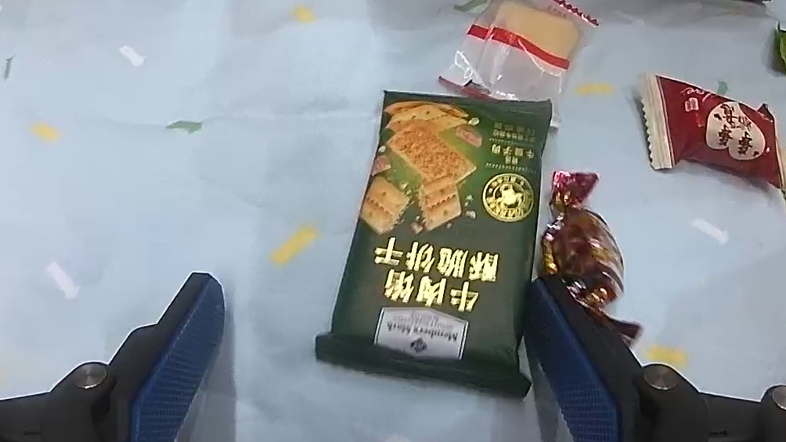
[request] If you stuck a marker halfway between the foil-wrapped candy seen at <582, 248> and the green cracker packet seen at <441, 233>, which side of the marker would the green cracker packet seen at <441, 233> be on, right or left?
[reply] left
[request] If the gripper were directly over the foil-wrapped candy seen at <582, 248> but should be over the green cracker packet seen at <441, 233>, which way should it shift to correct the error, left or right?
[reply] left
